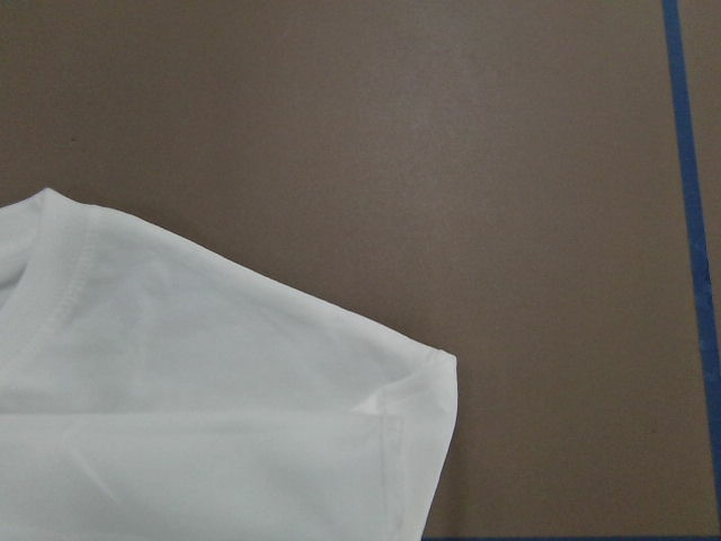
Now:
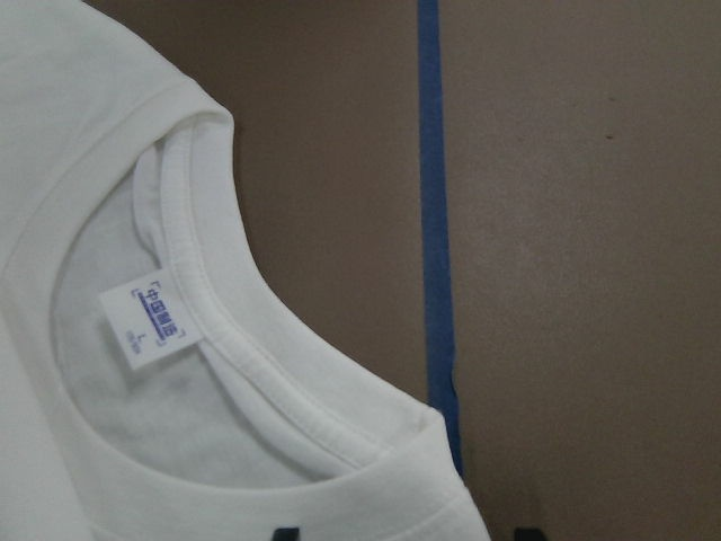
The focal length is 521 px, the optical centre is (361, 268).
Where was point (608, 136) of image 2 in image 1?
[75, 138]
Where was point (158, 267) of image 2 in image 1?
out of view
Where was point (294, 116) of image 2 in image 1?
out of view
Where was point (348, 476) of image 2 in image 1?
out of view
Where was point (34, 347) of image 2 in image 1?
out of view
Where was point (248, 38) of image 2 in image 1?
out of view
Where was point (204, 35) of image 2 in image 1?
out of view
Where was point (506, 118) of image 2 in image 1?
out of view
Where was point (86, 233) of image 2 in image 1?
out of view
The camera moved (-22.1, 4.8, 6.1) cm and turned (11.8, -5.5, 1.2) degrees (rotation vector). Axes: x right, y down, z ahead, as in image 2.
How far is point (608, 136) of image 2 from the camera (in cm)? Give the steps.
Match in image 1: (75, 138)
Lens distortion: small
Without the rotation = (75, 138) rotated by (-11.8, 5.5, -1.2) degrees = (142, 256)
Parallax in x = 142 - 608 = -466 px
Pixels from centre = 142 - 361 = -219 px
Depth = (focal length * move right - pixels from centre * move ahead) / parallax = (521 * (-22.1) - (-219) * 6.1) / (-466) = (-11514.1 - (-1335.9)) / (-466) = -10178.2 / (-466) = 21.8 cm
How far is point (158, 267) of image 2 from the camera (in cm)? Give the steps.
Match in image 1: out of view, so can't triangulate
Depth by eye: about 19.0 cm
